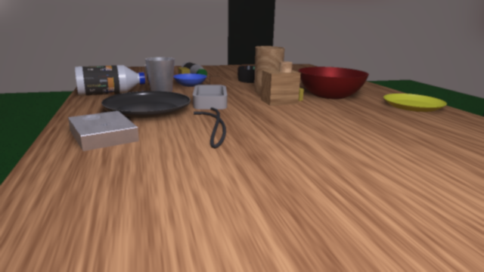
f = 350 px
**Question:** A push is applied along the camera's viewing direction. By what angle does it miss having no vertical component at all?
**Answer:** 20 degrees

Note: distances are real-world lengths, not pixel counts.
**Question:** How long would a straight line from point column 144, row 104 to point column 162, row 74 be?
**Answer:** 4 inches

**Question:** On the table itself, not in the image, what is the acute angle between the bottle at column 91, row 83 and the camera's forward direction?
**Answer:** 66 degrees

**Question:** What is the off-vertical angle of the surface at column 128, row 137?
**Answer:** 0 degrees

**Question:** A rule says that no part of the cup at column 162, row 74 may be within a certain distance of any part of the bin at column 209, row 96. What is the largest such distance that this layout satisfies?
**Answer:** 2 inches

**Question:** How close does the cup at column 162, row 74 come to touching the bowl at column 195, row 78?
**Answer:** 3 inches

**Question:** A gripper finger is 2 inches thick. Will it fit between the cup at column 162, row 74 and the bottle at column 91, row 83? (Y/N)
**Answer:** N

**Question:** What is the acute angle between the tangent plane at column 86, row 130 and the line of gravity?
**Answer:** 90 degrees

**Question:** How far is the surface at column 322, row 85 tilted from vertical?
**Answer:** 26 degrees

